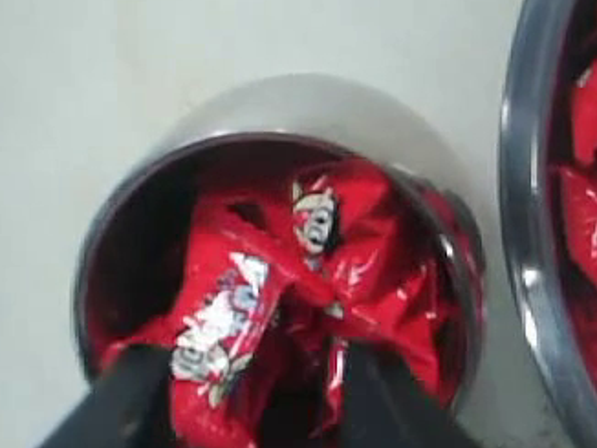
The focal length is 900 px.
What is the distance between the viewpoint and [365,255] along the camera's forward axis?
149mm

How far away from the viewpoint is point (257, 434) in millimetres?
164

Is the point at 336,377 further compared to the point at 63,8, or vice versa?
the point at 63,8

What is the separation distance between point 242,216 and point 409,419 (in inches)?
2.94

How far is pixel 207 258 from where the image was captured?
0.160 m

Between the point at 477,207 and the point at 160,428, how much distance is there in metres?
0.127

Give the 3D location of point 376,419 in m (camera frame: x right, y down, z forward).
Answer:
(0.008, 0.021, 0.097)

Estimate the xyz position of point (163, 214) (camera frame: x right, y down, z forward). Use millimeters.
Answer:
(-25, -2, 169)

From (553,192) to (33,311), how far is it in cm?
13.6

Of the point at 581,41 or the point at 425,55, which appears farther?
the point at 425,55

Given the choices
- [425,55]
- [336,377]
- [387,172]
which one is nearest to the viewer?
[387,172]

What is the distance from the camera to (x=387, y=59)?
8.30 inches

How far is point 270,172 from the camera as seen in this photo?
157mm

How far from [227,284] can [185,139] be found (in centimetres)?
2.8

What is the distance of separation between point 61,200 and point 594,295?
0.130 meters

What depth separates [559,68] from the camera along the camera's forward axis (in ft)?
0.564

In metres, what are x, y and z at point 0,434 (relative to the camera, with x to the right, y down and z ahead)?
(-0.082, 0.058, 0.250)

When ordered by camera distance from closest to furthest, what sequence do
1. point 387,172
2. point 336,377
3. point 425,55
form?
point 387,172
point 336,377
point 425,55

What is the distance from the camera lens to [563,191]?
191mm

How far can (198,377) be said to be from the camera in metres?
0.150

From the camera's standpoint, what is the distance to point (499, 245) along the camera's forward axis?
21.6 centimetres

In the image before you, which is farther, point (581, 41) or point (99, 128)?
point (99, 128)
